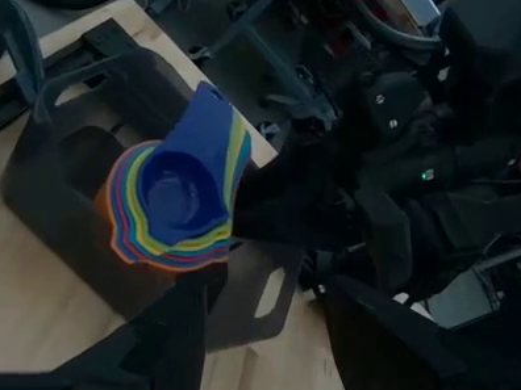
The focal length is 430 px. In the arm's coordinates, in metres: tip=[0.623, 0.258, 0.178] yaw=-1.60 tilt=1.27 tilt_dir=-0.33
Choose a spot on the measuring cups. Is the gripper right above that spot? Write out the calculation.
Measuring cups: pixel (170, 208)
Going straight down, the gripper lands: below the picture
Gap right in the picture ≈ 0.021 m
Gap up in the picture ≈ 0.123 m
Picture right, in the arm's axes = (cos(yaw), sin(yaw)) = (cos(-1.60), sin(-1.60)) = (-0.029, -1.000)
Picture up, in the arm's axes = (-sin(yaw), cos(yaw)) = (1.000, -0.029)
Move = gap right · picture right + gap up · picture up = 0.021 · (-0.029, -1.000) + 0.123 · (1.000, -0.029) = (0.122, -0.025) m
New position = tip + move = (0.623, 0.258) + (0.122, -0.025) = (0.745, 0.233) m
Distance to move = √(0.122² + (-0.025)²) = 0.125 m
Lined up (within 0.02 m)? 0.125 ≥ 0.02, so no
